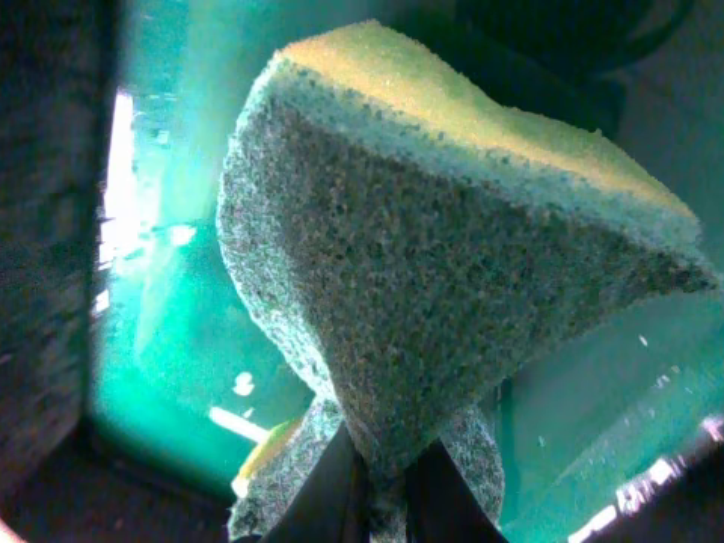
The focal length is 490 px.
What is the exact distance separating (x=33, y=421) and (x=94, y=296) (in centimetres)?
4.3

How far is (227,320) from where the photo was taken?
0.143 metres

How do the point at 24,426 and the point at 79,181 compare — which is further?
the point at 24,426

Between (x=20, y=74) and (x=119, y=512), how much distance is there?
0.151 meters

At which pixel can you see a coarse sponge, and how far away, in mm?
(412, 272), 67 mm

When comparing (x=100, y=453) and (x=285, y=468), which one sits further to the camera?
(x=100, y=453)

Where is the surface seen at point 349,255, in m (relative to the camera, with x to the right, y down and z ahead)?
(-0.002, -0.002, 0.069)

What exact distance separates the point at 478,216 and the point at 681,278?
1.16 inches

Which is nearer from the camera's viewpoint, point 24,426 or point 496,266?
point 496,266

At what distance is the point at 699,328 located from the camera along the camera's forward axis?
0.358 ft

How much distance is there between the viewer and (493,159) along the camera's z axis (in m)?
0.062

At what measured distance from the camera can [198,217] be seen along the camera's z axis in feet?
0.413

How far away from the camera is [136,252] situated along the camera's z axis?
13.6 centimetres

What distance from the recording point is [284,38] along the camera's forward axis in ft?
0.320

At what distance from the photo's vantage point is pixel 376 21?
9.4 cm

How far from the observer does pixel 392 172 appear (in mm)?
63

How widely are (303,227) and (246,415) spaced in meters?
0.112

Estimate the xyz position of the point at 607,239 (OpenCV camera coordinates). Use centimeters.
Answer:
(3.2, -0.4, 6.3)
